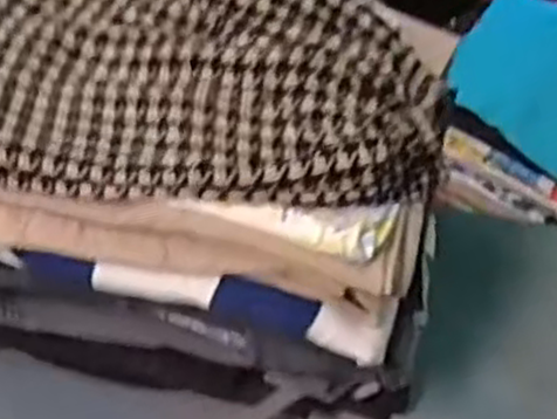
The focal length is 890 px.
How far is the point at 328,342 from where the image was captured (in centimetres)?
46.9

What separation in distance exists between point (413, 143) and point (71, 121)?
17.9 cm

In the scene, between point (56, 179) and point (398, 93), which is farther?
point (398, 93)

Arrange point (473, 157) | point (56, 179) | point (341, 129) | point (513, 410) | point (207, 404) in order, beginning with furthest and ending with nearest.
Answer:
1. point (473, 157)
2. point (513, 410)
3. point (207, 404)
4. point (341, 129)
5. point (56, 179)

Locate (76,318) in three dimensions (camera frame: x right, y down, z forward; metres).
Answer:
(-0.119, 0.064, 0.512)

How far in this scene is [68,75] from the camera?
0.501 meters

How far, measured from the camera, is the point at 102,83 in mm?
497

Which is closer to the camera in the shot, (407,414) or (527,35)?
(407,414)

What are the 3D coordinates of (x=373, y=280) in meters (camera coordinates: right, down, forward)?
(0.048, 0.036, 0.449)

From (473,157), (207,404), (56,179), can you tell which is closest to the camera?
(56,179)

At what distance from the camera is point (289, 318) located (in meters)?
0.468

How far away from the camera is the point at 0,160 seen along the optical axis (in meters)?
0.437

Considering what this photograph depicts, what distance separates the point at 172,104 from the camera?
0.475 meters

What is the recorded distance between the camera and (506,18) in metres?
1.312

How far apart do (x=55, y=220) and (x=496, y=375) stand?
35.9 centimetres

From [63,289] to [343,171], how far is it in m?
0.166

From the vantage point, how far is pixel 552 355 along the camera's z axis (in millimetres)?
662

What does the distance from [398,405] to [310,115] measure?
23.6 cm

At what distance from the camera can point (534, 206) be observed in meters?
1.182

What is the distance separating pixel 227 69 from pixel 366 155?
3.88 inches

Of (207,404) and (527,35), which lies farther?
(527,35)

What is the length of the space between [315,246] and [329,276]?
0.023 meters

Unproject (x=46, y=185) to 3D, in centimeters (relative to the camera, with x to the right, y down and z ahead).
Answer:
(-11.6, -1.2, 43.7)
